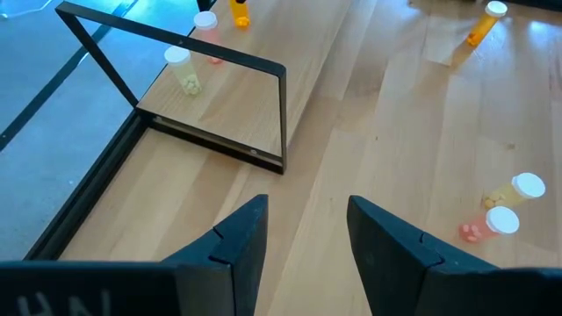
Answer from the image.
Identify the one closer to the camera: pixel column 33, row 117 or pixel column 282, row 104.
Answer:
pixel column 282, row 104
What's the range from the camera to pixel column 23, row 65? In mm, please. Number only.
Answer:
1516
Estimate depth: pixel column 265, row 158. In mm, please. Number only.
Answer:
345
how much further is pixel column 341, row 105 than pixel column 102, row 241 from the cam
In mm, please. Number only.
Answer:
91
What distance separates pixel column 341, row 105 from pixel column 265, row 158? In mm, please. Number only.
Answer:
151
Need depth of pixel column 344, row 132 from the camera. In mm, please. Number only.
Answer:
397
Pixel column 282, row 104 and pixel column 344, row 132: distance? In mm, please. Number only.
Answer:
184
